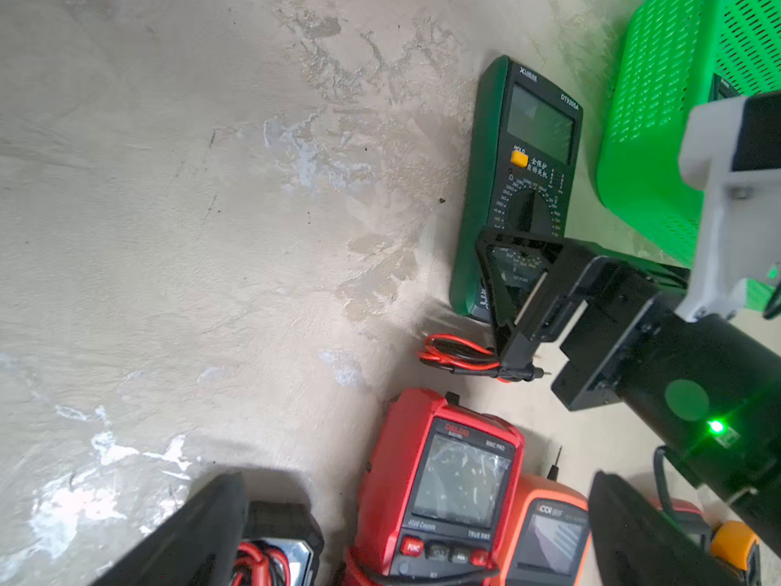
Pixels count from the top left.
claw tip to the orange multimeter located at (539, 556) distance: 192 millimetres
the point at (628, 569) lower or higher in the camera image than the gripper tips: lower
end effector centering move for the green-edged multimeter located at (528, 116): 77 millimetres right; 73 millimetres up
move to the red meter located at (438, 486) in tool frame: 10 millimetres right; 87 millimetres down; 64 millimetres forward
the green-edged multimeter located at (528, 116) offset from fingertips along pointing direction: 215 millimetres
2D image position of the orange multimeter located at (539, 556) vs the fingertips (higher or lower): lower
